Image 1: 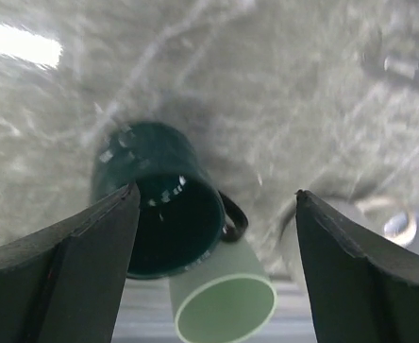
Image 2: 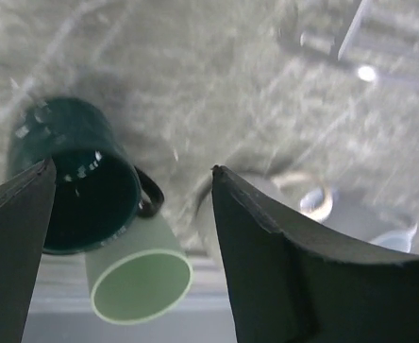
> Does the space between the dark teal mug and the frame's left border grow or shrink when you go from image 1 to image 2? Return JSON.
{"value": "shrink"}
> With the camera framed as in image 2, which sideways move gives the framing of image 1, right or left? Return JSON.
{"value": "left"}
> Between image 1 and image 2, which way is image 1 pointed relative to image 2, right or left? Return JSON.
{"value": "left"}
